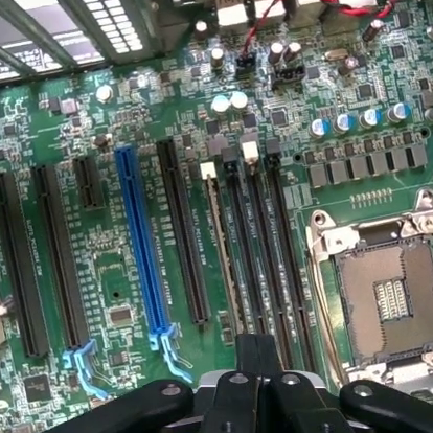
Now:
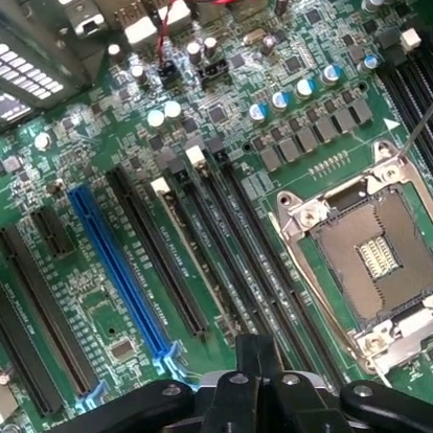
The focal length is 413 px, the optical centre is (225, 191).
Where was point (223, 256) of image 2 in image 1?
[245, 255]
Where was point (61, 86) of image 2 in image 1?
[141, 46]
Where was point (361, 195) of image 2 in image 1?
[393, 235]
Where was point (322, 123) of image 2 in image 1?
[377, 156]
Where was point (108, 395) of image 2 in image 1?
[94, 356]
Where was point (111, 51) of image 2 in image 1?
[198, 27]
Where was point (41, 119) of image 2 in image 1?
[109, 72]
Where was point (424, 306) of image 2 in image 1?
[422, 361]
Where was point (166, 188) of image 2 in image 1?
[213, 174]
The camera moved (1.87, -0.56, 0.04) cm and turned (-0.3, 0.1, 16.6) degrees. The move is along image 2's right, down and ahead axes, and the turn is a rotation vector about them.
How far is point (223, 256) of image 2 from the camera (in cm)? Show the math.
Match in image 1: (245, 255)
Lens distortion: small
Corrected for the turn = (245, 255) rotated by (0.3, -0.1, -16.6) degrees = (261, 245)
Parallax in x = 261 − 223 = 38 px
Pixels from centre = 261 − 225 = 36 px
Depth = (focal length × move right − pixels from centre × move ahead) / parallax = (413 × 1.87 − 36 × 0.04) / 38 = (772.31 − 1.44) / 38 = 770.87 / 38 = 20.3 cm
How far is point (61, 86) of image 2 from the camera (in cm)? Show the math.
Match in image 1: (141, 46)
Lens distortion: small
Corrected for the turn = (141, 46) rotated by (0.3, -0.1, -16.6) degrees = (102, 74)
Parallax in x = 102 − 61 = 41 px
Pixels from centre = 102 − 225 = -123 px
Depth = (focal length × move right − pixels from centre × move ahead) / parallax = (413 × 1.87 − (-123) × 0.04) / 41 = (772.31 − (-4.92)) / 41 = 777.23 / 41 = 19.0 cm
